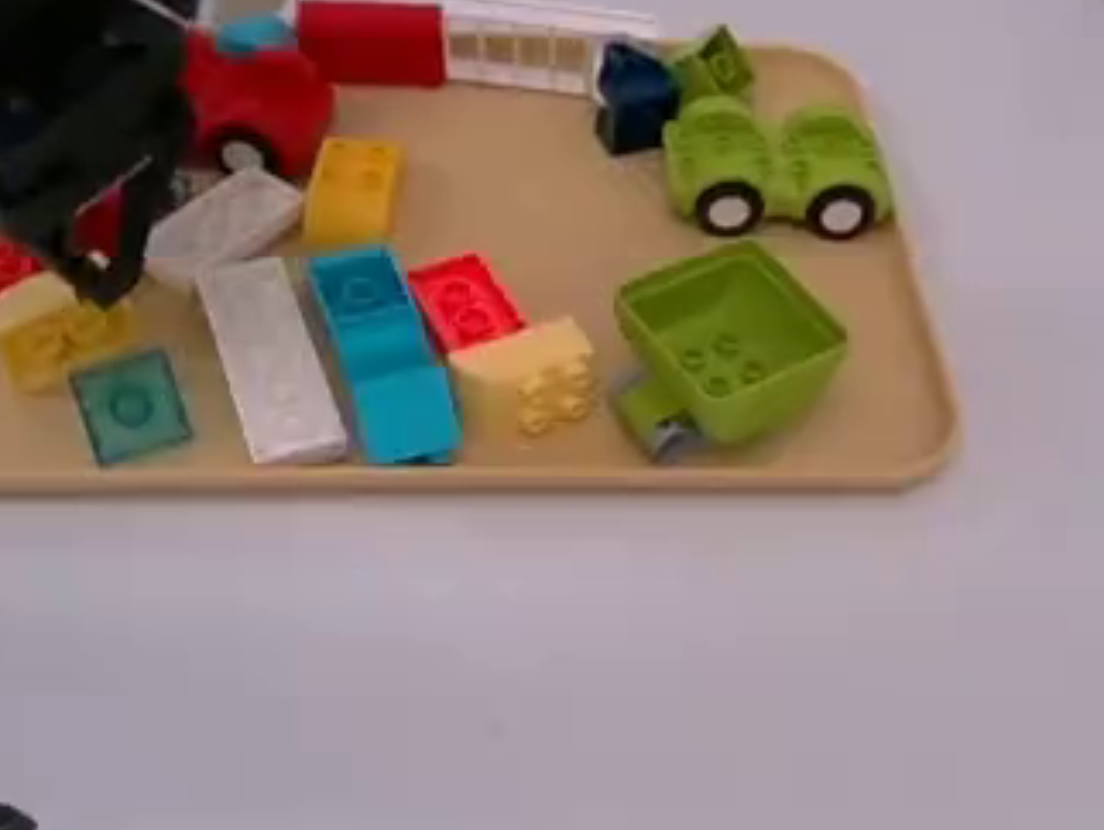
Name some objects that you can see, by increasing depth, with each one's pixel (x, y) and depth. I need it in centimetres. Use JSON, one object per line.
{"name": "blue toy block", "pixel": [399, 396], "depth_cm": 45.5}
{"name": "green toy block", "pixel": [132, 409], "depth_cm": 46.3}
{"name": "yellow toy block", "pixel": [533, 382], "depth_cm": 46.3}
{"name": "white toy block", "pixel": [282, 396], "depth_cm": 46.5}
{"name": "green toy car", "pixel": [732, 348], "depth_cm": 49.3}
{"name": "red toy block", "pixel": [461, 300], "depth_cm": 50.4}
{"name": "yellow toy block", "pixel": [351, 183], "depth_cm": 53.9}
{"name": "green toy car", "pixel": [824, 169], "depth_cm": 56.6}
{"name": "blue toy block", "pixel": [639, 94], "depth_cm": 57.9}
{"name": "red toy block", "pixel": [358, 42], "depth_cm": 60.1}
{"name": "green toy block", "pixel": [714, 63], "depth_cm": 61.7}

